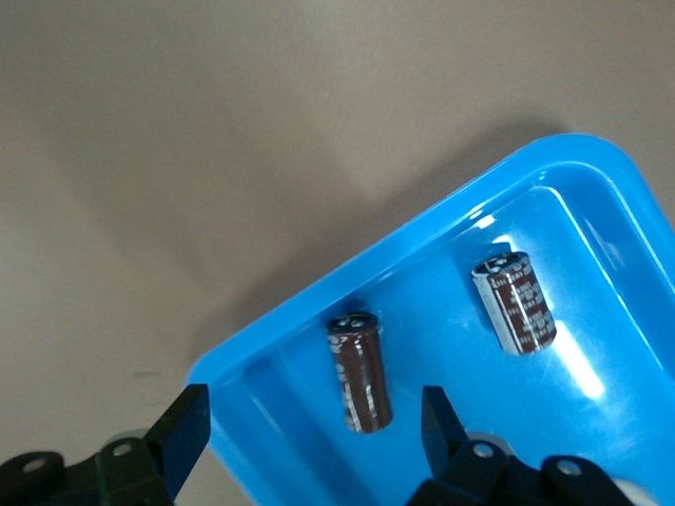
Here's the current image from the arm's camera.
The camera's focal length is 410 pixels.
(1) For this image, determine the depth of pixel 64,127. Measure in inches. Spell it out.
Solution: Nine inches.
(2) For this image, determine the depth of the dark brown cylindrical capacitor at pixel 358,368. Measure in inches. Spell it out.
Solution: Nine inches.
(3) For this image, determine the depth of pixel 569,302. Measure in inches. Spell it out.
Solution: Nine inches.
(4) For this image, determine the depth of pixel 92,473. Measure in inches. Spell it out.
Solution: Four inches.
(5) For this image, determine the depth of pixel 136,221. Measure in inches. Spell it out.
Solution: Ten inches.
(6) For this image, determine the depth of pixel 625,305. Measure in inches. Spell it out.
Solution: Nine inches.
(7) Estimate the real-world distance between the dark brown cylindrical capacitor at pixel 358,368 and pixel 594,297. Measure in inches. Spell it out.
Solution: Five inches.
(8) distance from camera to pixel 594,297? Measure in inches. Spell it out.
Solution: Nine inches.
